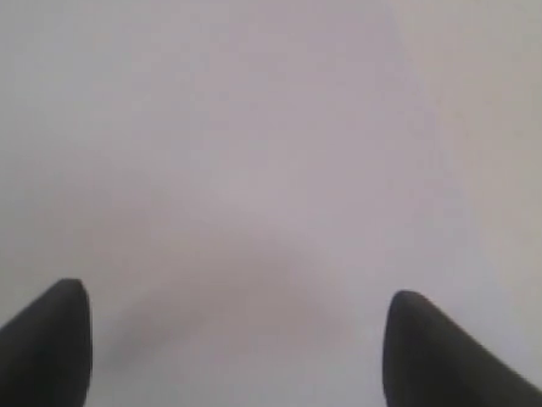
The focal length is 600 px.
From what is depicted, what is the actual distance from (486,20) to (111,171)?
103 millimetres

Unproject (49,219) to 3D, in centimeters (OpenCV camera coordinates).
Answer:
(-5.3, 0.4, 14.2)

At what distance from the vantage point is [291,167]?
0.487ft

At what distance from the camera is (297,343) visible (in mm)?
143

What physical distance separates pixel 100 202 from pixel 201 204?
0.024 metres

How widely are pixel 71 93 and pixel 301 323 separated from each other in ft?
0.260

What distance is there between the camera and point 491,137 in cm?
15.4

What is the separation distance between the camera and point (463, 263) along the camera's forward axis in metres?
0.148

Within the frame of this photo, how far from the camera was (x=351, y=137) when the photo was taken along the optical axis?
0.151 metres

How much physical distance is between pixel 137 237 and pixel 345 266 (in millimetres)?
51

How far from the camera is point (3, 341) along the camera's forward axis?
0.292ft

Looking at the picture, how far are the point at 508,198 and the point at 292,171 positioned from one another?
0.054 m

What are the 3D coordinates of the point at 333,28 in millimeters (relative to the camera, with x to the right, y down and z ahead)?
(16, -45, 154)

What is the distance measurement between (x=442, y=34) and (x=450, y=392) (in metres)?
0.097

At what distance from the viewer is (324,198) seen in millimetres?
148

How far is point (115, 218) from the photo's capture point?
14.3 centimetres

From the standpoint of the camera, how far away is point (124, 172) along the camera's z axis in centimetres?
14.5

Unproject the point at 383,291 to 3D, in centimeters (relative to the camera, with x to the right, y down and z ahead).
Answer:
(2.7, 2.1, 14.6)
